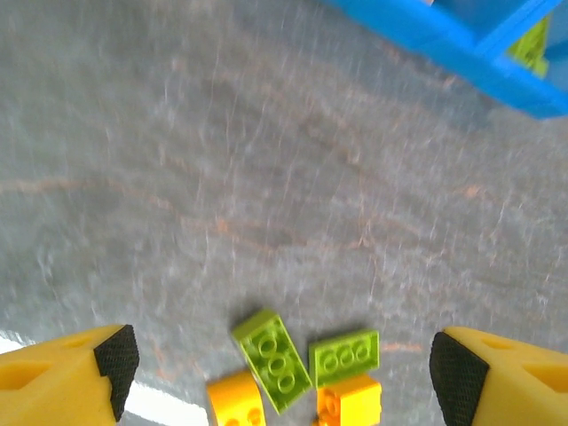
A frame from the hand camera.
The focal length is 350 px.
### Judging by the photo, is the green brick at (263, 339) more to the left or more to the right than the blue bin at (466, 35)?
Left.

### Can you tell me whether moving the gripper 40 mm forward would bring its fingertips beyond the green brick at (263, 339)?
No.

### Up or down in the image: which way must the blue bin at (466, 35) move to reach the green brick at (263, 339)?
Down.

